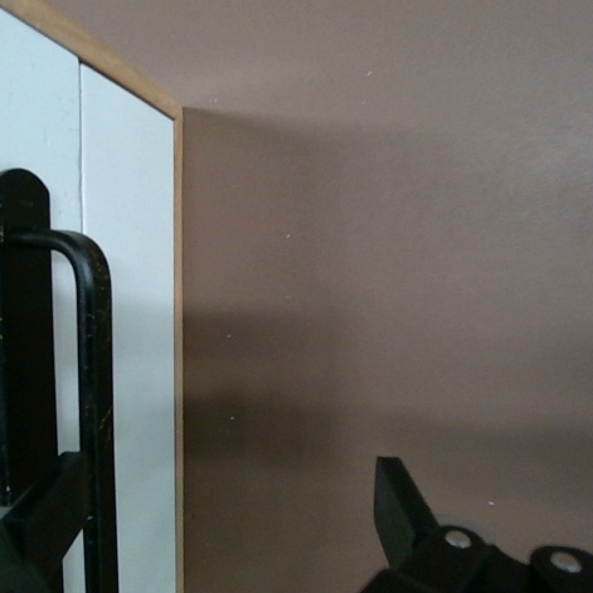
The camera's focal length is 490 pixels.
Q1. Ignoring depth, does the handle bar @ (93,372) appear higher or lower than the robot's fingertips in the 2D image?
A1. Higher.

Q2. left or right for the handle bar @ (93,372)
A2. Left.

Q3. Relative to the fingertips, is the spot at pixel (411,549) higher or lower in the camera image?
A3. Lower.

